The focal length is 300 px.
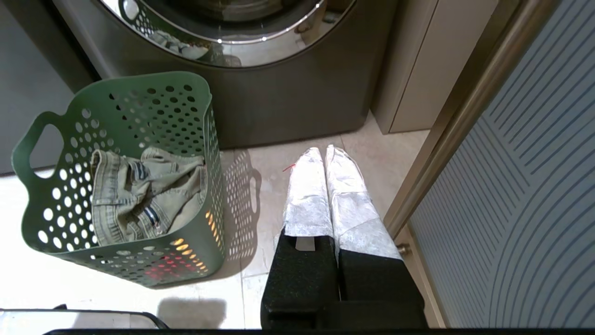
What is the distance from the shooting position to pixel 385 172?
861mm

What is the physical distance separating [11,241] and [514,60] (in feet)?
3.46

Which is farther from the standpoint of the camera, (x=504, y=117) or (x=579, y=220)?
(x=504, y=117)

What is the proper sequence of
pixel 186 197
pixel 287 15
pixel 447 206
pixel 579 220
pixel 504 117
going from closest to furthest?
pixel 579 220
pixel 504 117
pixel 447 206
pixel 287 15
pixel 186 197

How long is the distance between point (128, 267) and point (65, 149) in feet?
0.82

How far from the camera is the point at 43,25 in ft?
1.90

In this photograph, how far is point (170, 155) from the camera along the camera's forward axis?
784 mm

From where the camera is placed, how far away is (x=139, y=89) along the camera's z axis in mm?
645

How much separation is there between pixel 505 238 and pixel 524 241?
3.2 centimetres

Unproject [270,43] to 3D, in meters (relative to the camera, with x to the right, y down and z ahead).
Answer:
(-0.058, -0.261, 0.622)

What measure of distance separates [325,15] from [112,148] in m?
0.56

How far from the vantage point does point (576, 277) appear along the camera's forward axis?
29.2 centimetres

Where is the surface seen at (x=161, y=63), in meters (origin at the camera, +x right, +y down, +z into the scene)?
(-0.299, -0.230, 0.651)

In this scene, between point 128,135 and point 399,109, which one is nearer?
point 128,135

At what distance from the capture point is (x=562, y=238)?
29.9 cm

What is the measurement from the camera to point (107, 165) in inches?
23.69

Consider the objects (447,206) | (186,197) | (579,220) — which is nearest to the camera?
(579,220)

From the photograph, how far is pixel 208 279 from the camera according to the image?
2.239 ft

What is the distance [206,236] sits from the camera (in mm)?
517

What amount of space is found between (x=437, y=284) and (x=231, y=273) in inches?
17.27

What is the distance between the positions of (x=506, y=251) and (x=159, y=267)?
1.790 ft

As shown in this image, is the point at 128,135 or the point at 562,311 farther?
the point at 128,135

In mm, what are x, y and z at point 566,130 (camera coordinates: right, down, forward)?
(255, -36, 279)
